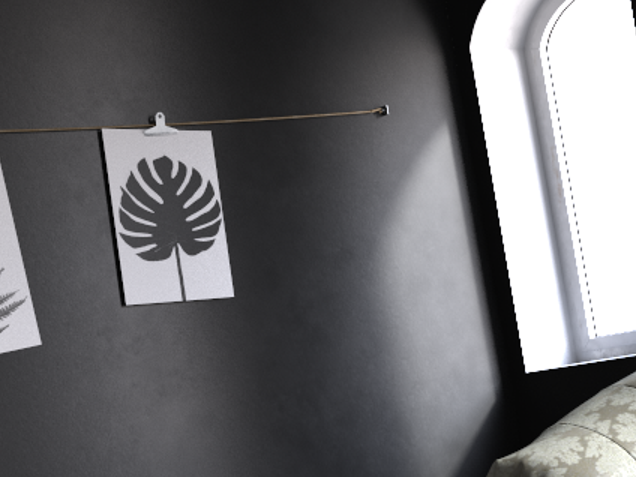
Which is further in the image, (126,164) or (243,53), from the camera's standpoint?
(243,53)

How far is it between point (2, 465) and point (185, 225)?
0.99 meters

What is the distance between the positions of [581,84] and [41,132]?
2.17 m

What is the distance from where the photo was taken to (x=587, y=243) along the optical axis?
534 cm

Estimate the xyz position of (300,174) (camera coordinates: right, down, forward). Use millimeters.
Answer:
(-57, -225, 4838)

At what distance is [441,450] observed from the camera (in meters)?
4.98

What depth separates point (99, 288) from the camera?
169 inches

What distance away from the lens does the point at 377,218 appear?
5006 mm

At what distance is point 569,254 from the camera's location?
17.6ft

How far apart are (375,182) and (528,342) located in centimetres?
89

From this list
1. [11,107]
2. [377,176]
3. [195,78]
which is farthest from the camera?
[377,176]

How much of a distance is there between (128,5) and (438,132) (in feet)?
4.40

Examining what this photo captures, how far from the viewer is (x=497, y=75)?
17.7 ft

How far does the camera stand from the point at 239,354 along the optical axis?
4545 millimetres

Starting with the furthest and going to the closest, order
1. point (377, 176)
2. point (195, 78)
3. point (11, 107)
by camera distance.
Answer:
point (377, 176)
point (195, 78)
point (11, 107)

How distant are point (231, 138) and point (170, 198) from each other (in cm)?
35

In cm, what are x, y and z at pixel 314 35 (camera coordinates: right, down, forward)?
(-1, -74, 500)

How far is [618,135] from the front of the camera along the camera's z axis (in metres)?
5.17

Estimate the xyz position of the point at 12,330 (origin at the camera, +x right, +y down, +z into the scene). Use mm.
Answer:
(-904, 281, 4107)

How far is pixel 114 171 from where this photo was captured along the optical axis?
14.4 ft

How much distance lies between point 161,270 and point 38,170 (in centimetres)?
49

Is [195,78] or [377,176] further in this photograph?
[377,176]

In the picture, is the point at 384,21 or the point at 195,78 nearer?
the point at 195,78
